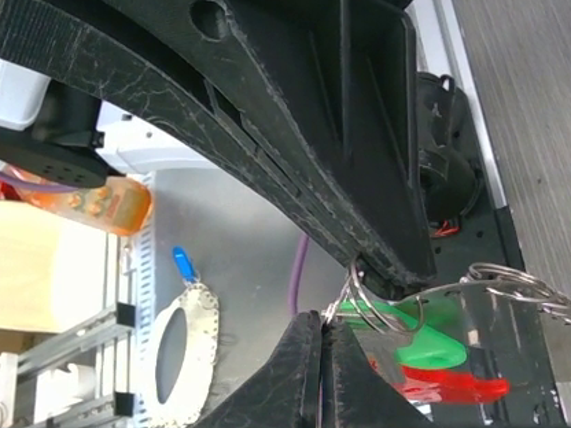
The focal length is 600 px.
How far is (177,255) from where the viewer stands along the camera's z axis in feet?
2.35

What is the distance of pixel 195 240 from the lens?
0.74 meters

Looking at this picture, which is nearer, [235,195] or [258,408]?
[258,408]

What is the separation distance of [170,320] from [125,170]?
0.29 m

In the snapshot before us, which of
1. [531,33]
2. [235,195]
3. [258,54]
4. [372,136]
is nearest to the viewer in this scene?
[258,54]

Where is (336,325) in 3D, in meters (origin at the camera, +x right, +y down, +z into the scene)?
(0.012, 0.025, 0.132)

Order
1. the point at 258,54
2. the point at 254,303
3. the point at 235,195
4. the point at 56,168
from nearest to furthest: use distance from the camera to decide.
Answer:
the point at 258,54 < the point at 56,168 < the point at 254,303 < the point at 235,195

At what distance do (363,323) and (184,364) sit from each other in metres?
0.56

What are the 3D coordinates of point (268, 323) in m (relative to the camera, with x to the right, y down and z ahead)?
(-0.017, 0.115, 0.618)

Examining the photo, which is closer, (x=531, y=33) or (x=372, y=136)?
(x=372, y=136)

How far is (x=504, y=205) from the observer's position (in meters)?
0.48

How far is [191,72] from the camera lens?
14.9 centimetres

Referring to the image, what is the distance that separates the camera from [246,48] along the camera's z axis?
0.13 metres

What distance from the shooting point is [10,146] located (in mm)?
442

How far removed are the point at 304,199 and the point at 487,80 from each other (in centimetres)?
44.2

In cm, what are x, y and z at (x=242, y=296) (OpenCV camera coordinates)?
(-4.7, 9.2, 65.6)

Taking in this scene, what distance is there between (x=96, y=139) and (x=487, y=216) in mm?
314

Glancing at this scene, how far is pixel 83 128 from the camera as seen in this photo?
0.46m

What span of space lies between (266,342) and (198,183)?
25.7 centimetres

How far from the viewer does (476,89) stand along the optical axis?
21.18 inches

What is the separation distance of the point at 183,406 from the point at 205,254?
178mm

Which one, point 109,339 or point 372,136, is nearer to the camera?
point 372,136

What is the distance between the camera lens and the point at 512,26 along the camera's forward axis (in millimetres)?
534
